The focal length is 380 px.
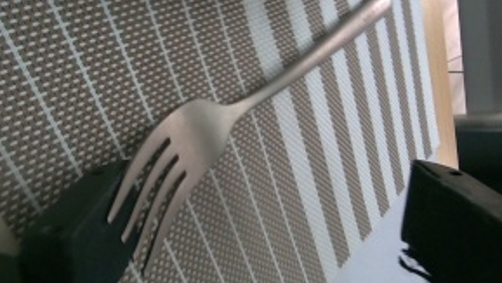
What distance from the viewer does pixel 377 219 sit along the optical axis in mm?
214

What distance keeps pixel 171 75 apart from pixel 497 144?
2443mm

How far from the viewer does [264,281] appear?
0.148m

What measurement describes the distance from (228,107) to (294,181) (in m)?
0.049

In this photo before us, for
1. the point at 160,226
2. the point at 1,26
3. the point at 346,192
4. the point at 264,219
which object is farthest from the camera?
the point at 346,192

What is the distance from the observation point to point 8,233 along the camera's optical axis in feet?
0.255

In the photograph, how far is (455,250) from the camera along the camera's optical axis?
79 mm

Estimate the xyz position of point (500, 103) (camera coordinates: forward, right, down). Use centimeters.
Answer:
(231.7, 149.1, -22.5)

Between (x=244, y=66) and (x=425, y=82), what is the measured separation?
0.539 ft

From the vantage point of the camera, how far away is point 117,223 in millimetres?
75

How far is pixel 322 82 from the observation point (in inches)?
6.49

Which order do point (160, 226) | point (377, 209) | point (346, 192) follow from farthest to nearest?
point (377, 209) > point (346, 192) > point (160, 226)

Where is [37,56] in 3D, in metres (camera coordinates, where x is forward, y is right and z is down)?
(0.083, -0.048, -0.019)

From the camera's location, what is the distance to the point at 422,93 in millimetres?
247

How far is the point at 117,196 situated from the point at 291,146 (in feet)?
0.290

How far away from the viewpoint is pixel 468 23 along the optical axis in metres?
2.168

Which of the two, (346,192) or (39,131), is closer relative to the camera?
(39,131)

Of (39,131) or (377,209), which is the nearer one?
(39,131)

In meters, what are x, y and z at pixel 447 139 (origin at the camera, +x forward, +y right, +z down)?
(0.302, 0.154, -0.001)

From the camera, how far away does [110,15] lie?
0.095 meters

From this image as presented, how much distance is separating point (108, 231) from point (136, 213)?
0.014m

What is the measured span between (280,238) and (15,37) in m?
0.114
